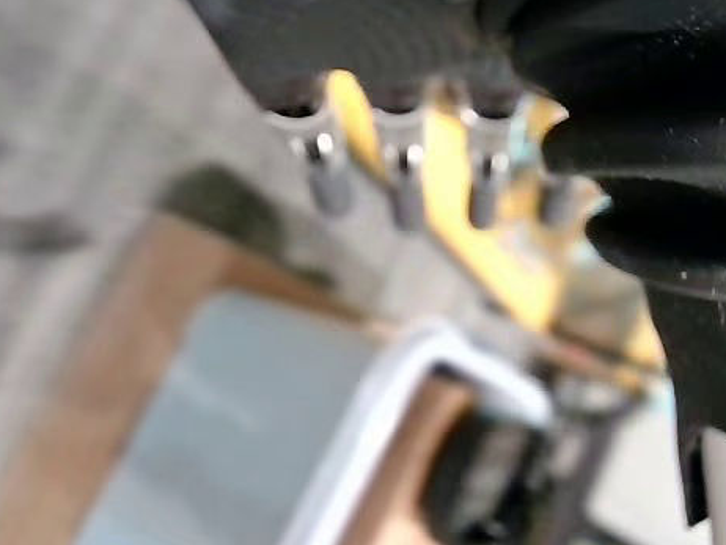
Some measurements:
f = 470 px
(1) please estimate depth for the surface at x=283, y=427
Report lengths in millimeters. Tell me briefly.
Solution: About 383 mm from the camera.
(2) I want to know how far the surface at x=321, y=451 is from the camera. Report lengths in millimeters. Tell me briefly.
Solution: I'd say 344 mm.
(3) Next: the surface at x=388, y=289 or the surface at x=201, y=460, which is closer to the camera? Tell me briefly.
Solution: The surface at x=201, y=460 is closest.
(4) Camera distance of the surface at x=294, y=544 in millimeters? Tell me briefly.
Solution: Depth: 328 mm.
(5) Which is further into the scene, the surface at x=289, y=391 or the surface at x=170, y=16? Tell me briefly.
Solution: It would be the surface at x=170, y=16.
